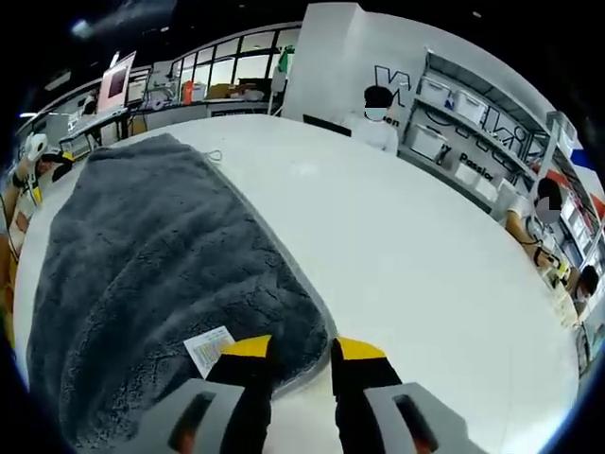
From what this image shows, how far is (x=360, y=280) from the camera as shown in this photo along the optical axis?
187mm

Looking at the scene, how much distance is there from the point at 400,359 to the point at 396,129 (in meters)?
2.077

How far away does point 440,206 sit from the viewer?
1.321ft

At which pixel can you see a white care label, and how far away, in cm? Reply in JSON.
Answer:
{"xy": [210, 350], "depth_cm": 9.5}

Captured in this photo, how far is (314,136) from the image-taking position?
651 millimetres

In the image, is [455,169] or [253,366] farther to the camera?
[455,169]

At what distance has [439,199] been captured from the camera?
1.486ft

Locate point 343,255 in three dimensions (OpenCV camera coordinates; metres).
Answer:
(0.042, 0.014, 0.209)

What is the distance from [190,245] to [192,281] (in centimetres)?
4.1

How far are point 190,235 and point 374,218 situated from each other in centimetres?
24.3

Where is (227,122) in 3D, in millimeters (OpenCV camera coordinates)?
(-325, -511, 690)

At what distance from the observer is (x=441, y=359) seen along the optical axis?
12.7 cm

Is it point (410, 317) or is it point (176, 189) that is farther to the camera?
point (176, 189)

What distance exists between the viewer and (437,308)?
0.173 metres

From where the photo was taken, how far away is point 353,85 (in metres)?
1.773

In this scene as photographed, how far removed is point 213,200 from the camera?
21.3 cm

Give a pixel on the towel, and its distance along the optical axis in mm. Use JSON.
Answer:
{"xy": [152, 265], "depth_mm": 133}

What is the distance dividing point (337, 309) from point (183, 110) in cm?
226.7

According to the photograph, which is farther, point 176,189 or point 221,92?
point 221,92
